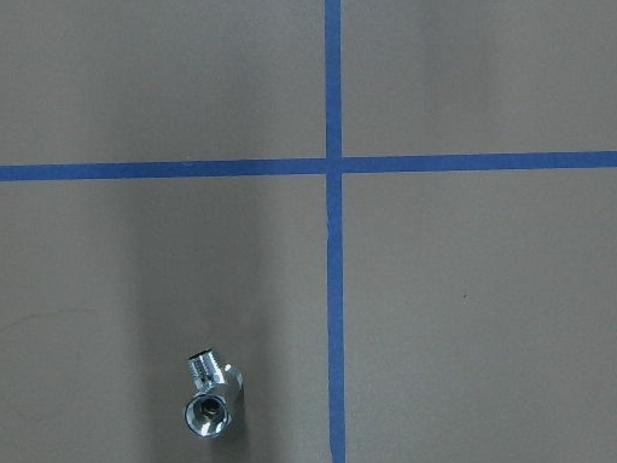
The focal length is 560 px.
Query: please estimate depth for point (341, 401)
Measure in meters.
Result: about 0.366m
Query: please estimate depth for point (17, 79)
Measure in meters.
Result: about 0.357m
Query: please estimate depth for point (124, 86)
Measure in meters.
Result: about 0.355m
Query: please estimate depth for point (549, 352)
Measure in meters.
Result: about 0.358m
